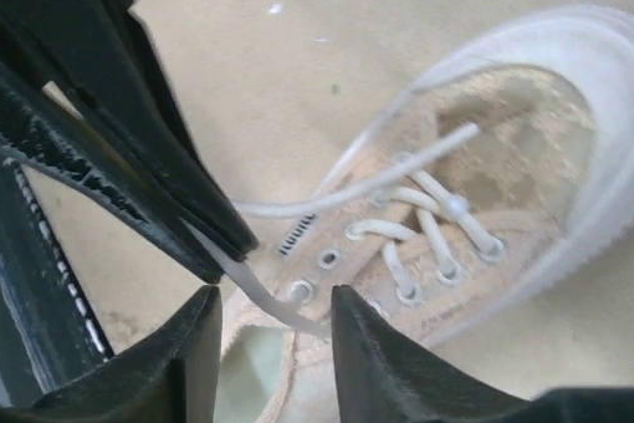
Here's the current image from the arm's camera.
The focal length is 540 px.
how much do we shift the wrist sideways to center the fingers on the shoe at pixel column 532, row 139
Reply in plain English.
Compared with the fingertips, the shoe at pixel column 532, row 139 sits off to the side by 0.090 m to the right.
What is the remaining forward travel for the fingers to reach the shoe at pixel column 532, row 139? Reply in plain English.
Moving straight along its axis, the tool tip reaches the level of the shoe at pixel column 532, row 139 after 0.063 m.
